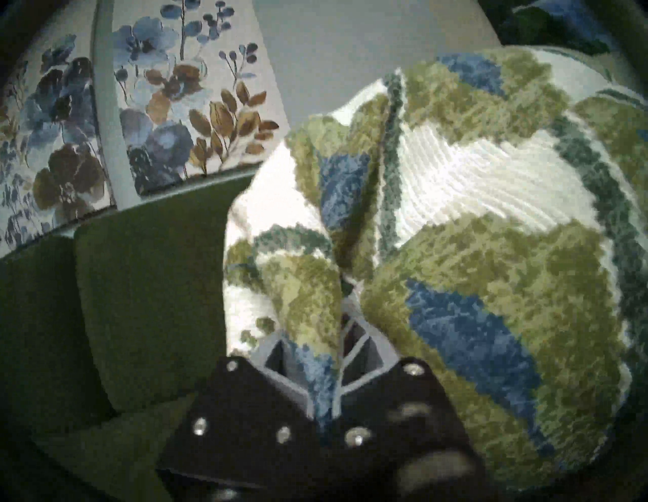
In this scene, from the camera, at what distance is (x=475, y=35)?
1.133m

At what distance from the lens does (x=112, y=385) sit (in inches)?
16.12

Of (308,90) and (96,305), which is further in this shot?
(308,90)

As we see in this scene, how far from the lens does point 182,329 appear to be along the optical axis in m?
0.451

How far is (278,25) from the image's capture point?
0.948 metres

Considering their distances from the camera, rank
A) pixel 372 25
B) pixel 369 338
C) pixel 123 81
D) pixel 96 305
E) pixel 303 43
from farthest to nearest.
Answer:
pixel 372 25
pixel 303 43
pixel 123 81
pixel 96 305
pixel 369 338

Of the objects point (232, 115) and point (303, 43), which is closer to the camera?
point (232, 115)

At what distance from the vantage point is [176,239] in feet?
1.660

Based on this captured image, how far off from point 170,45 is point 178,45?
30mm

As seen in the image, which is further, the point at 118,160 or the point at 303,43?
the point at 303,43

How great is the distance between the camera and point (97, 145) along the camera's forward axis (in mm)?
719

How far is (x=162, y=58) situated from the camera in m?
0.768

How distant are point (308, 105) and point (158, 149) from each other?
623mm

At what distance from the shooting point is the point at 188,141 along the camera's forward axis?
0.832 m

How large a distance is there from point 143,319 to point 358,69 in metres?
1.308

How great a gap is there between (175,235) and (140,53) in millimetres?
846

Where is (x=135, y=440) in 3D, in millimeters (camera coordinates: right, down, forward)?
(-314, 320, 323)

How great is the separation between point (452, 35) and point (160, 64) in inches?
64.33

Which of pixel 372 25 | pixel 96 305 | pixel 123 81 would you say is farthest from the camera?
pixel 372 25

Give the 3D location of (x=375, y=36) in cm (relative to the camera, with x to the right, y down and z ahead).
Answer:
(27.8, -111.3, 112.5)

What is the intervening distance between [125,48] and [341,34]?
0.962 meters

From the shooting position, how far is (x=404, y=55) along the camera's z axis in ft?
3.899

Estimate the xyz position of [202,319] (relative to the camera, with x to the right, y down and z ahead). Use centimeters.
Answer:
(-23.4, 13.6, 46.3)
